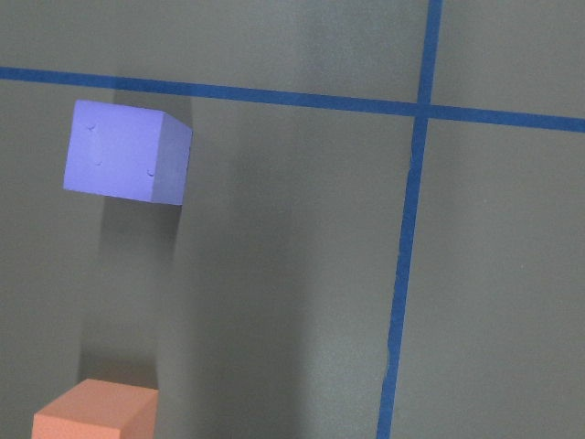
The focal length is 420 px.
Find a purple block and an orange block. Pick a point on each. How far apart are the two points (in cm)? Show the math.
Purple block: pixel (129, 151), depth ≈ 27.2 cm
Orange block: pixel (98, 409), depth ≈ 28.8 cm
Gap in the image plane ≈ 17.6 cm
Depth gap = 28.8 − 27.2 = 1.6 cm
Total distance = √(gap in the image plane² + depth gap²) = √(17.6² + 1.6²) = 17.7 cm
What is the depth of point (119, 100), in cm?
33.8
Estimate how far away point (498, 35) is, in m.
0.32
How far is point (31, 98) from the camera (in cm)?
34.3
